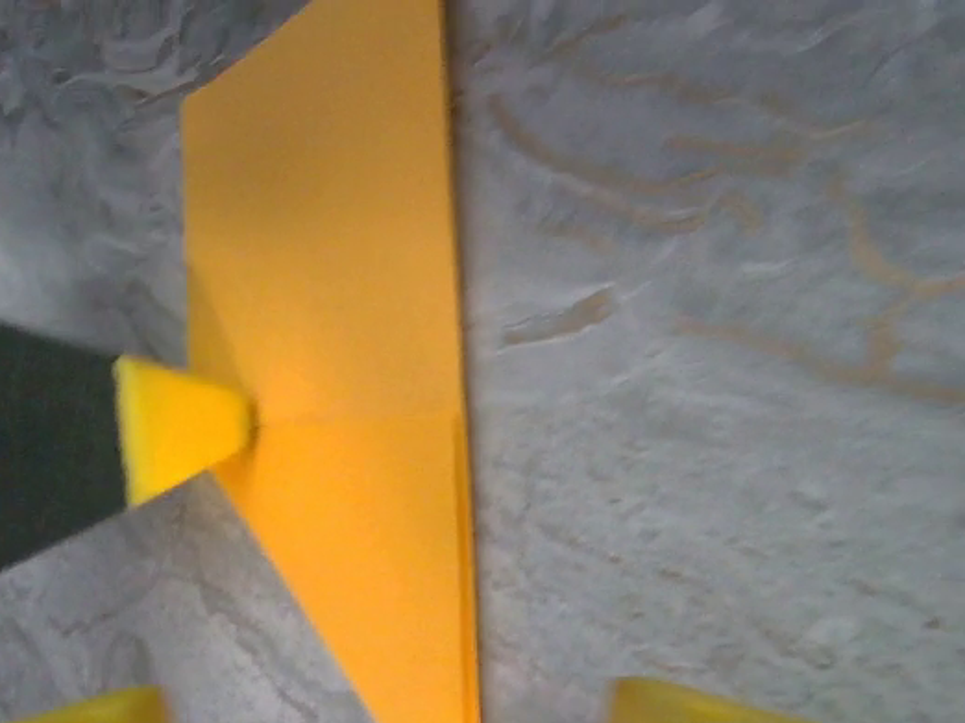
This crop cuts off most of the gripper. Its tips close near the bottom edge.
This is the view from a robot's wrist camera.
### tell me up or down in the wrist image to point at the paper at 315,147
up

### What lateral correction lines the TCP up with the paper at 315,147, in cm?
1.7 centimeters to the left

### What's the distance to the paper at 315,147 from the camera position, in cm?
18.1 centimeters

